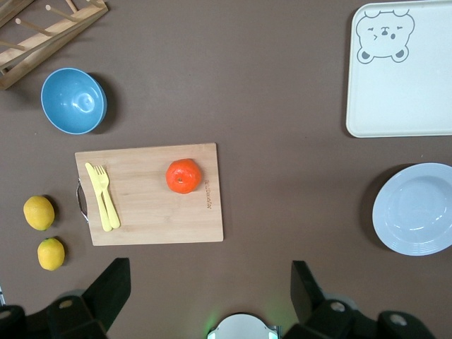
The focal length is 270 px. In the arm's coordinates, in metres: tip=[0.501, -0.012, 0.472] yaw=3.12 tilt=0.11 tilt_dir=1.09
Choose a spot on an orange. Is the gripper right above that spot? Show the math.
Orange: at (184, 176)
Spot straight below the gripper: (233, 160)
Error right in the image ≈ -0.102 m
Error up in the image ≈ -0.022 m
Image right, in the arm's axes = (cos(yaw), sin(yaw)) = (cos(3.12), sin(3.12)) = (-1.000, 0.022)
Image up, in the arm's axes = (-sin(yaw), cos(yaw)) = (-0.022, -1.000)
Move = error right × image right + error up × image up = -0.102 × (-1.000, 0.022) + (-0.022) × (-0.022, -1.000) = (0.102, 0.020) m
Goal = tip + move = (0.501, -0.012) + (0.102, 0.020) = (0.603, 0.008) m
Distance to move = √(0.102² + 0.020²) = 0.104 m
Lined up (within 0.02 m)? 0.104 ≥ 0.02, so no
